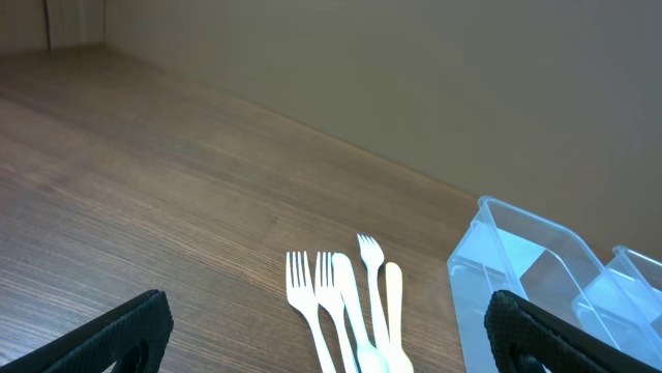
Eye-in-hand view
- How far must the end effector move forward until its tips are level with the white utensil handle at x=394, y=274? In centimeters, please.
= 21.8
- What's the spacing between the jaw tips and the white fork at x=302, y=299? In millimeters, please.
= 221
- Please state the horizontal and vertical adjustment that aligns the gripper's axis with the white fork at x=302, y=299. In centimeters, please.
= 2.6 left / 15.3 down
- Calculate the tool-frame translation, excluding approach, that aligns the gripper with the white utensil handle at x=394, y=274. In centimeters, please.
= 6.9 right / 17.5 down
